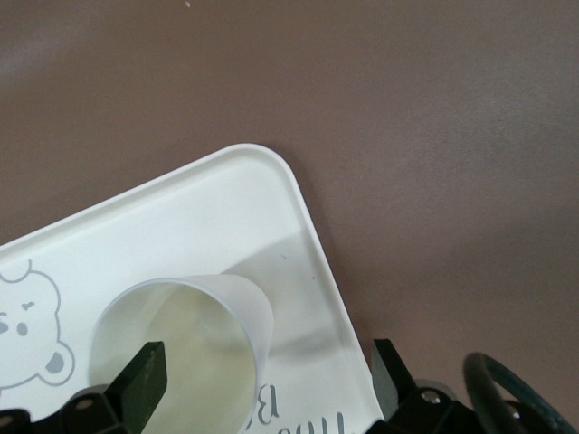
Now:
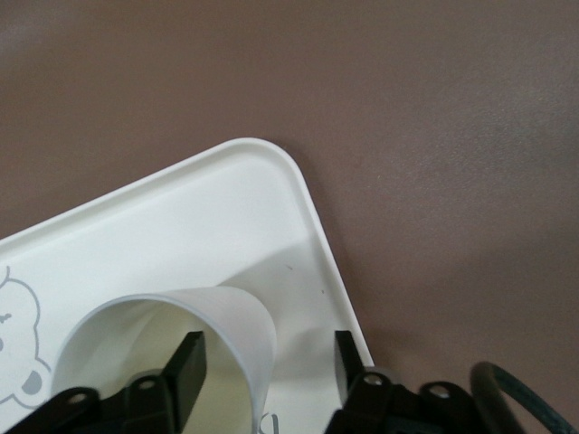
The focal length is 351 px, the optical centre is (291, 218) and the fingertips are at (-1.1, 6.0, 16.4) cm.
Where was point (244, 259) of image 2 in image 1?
[244, 250]
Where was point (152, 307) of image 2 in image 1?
[166, 292]
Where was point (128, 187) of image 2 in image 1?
[137, 188]
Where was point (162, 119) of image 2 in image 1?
[167, 127]
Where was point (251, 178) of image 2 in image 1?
[248, 179]
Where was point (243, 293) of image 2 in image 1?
[243, 280]
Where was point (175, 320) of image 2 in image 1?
[189, 299]
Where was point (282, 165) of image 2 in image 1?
[277, 168]
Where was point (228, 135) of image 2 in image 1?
[228, 141]
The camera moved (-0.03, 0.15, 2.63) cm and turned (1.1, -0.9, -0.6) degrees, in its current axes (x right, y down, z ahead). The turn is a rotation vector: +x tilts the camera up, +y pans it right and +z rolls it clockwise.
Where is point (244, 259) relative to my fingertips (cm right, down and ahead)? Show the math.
Same point in image 1: (244, 250)
Lens distortion: small
Without the rotation = (244, 250) rotated by (-1.1, 0.9, 0.6) degrees = (249, 256)
Disparity in x = 249 − 244 = 5 px, too small to triangulate
Depth ≈ 19.9 cm
Right of the camera = (x − centre x) × depth ÷ focal length = (244 − 291) × 19.9 ÷ 351 = -2.7 cm
Down from the camera = (y − centre y) × depth ÷ focal length = (259 − 218) × 19.9 ÷ 351 = 2.3 cm
From the fingertips = (right, down, depth) − fingertips = (-2.7, 2.3, 19.9) − (-1.1, 6.0, 16.4) = (-1.6, -3.7, 3.5) cm
Between the fingers? no
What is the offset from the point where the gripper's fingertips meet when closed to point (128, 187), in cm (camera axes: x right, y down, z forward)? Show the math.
Same point in image 1: (137, 188)
Lens distortion: small, but there's too little parallax to triangulate reliably
Depth ≈ 20.2 cm
Right of the camera = (x − centre x) × depth ÷ focal length = (128 − 291) × 20.2 ÷ 351 = -9.4 cm
Down from the camera = (y − centre y) × depth ÷ focal length = (187 − 218) × 20.2 ÷ 351 = -1.8 cm
From the fingertips = (right, down, depth) − fingertips = (-9.4, -1.8, 20.2) − (-1.1, 6.0, 16.4) = (-8.3, -7.8, 3.8) cm
Between the fingers? no
